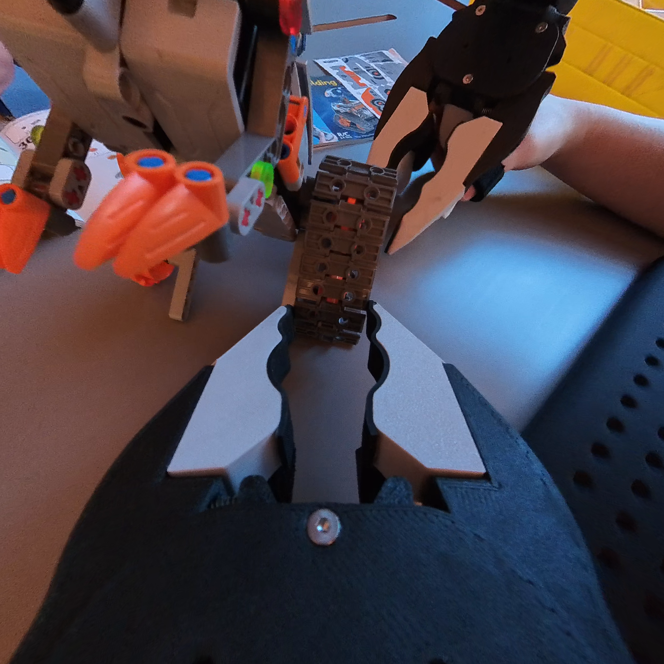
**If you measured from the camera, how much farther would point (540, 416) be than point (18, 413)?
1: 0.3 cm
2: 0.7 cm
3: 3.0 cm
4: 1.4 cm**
3

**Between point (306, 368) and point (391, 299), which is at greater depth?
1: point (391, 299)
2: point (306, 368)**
1

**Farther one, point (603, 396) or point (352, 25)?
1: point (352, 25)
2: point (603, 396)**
1

